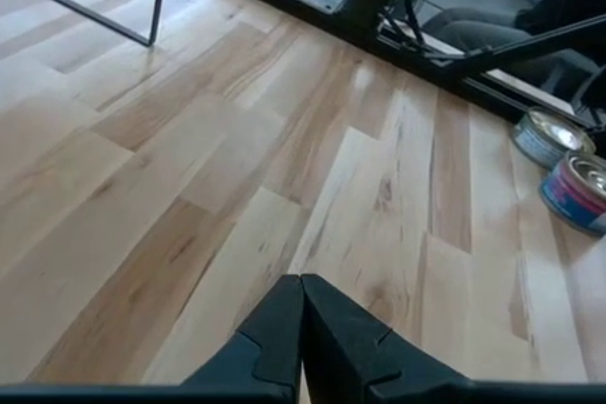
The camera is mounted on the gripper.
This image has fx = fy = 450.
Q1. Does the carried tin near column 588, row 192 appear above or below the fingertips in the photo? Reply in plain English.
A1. In the photo, the carried tin near column 588, row 192 is above the fingertips.

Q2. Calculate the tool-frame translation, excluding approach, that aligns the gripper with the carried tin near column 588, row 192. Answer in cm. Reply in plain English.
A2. You'd move 30.2 centimetres to the right and 6.6 centimetres down.

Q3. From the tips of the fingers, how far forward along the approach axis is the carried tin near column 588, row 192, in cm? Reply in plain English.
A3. Around 31.2 centimetres to go.

